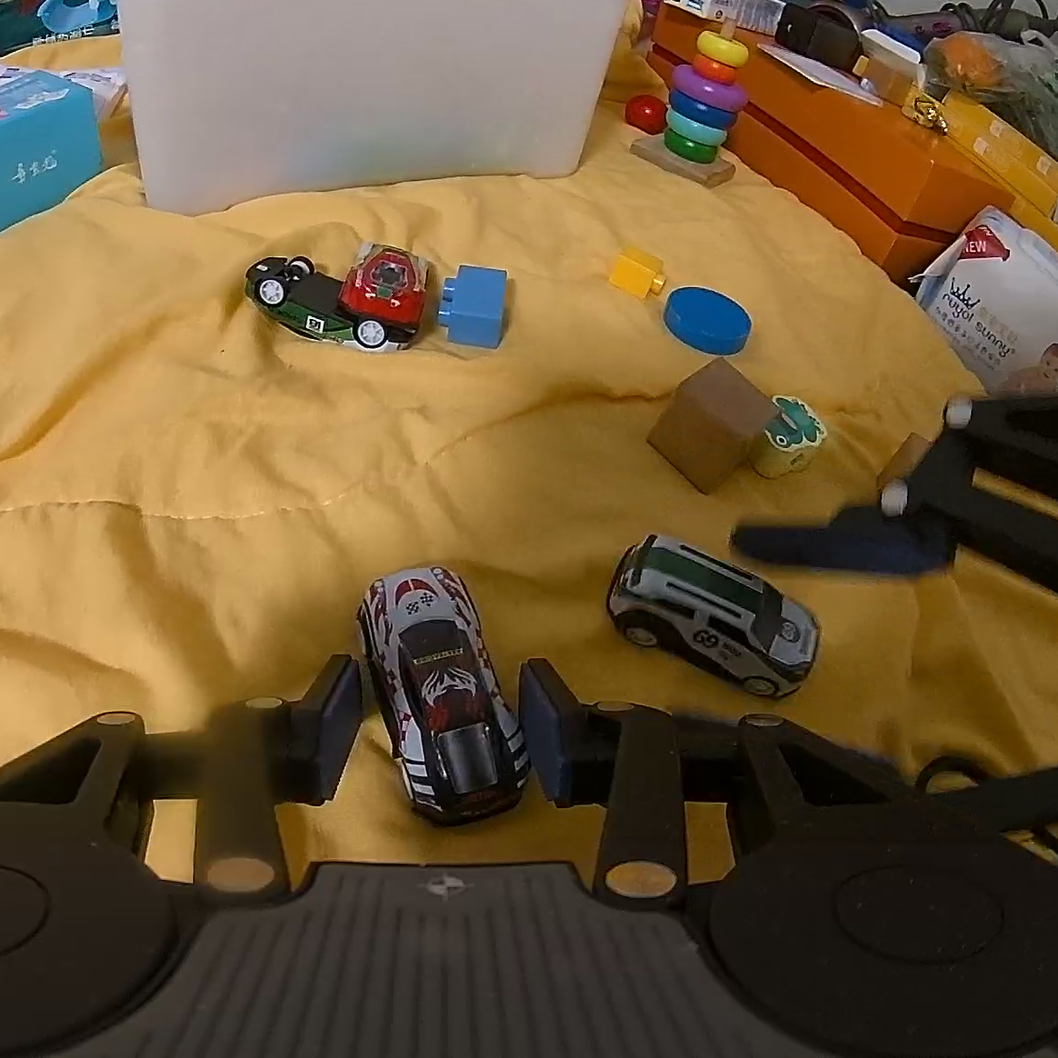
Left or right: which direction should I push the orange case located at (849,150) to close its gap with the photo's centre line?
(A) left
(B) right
A
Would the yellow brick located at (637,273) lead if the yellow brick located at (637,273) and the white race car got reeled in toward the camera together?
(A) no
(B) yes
A
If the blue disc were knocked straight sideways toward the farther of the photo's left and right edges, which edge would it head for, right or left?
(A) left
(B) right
A
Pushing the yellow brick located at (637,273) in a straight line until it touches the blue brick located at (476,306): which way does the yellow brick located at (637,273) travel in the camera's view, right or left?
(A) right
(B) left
B
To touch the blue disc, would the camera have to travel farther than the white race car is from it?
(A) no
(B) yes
B
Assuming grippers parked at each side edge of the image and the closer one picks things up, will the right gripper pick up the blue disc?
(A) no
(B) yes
B
